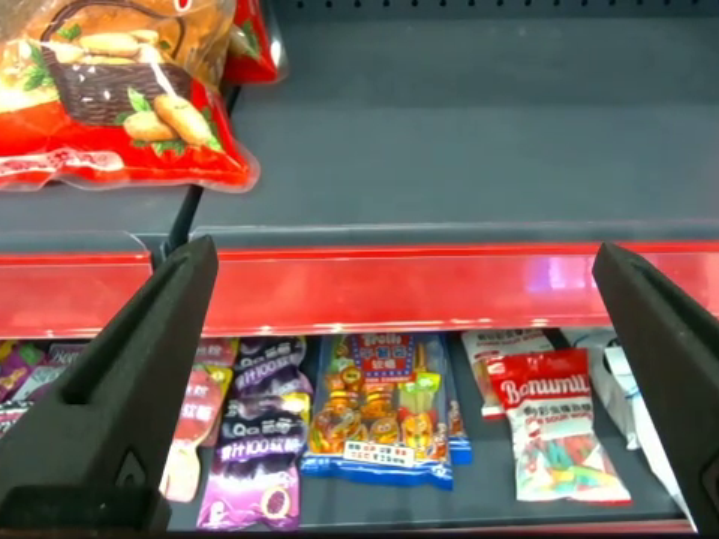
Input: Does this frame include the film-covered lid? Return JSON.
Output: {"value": false}
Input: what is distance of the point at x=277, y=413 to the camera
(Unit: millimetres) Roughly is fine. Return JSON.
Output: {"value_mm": 624}
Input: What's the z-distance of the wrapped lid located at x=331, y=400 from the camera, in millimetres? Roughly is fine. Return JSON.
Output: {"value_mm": null}
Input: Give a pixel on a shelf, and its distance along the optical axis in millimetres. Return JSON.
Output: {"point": [495, 285], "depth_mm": 228}
